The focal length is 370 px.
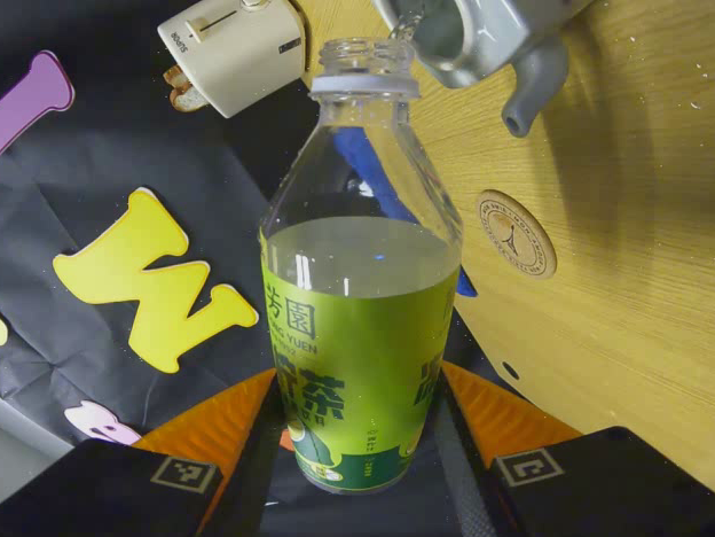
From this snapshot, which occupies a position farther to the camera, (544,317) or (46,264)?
(46,264)

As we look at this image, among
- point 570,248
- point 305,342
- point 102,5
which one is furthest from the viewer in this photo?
point 102,5

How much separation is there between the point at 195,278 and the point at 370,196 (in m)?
0.598

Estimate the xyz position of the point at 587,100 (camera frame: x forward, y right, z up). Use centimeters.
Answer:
(14.3, 12.1, 9.3)

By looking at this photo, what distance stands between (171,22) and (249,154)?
0.292 m

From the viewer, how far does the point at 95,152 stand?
0.467 metres

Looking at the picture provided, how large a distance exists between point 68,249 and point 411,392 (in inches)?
27.57

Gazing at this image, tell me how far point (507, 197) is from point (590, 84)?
0.165m

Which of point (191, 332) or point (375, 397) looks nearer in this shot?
point (375, 397)

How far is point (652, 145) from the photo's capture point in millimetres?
124

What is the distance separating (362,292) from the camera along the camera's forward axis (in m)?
0.085

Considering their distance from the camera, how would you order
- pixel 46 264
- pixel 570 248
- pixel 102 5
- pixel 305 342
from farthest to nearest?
pixel 46 264
pixel 102 5
pixel 570 248
pixel 305 342

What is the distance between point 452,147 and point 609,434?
30.6 cm

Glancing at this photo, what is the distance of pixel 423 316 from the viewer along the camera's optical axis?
93 millimetres

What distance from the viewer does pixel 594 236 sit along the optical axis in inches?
8.65

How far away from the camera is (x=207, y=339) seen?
659mm

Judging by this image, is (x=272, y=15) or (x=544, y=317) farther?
(x=544, y=317)

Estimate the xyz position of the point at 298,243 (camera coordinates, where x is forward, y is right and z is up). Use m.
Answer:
(0.086, -0.014, 0.006)

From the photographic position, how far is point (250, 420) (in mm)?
105

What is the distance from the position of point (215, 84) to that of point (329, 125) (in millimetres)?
332

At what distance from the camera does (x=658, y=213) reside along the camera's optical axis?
149mm

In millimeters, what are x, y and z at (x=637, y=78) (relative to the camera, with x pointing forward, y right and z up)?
(104, 125, 87)

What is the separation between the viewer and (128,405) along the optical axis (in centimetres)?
69.1
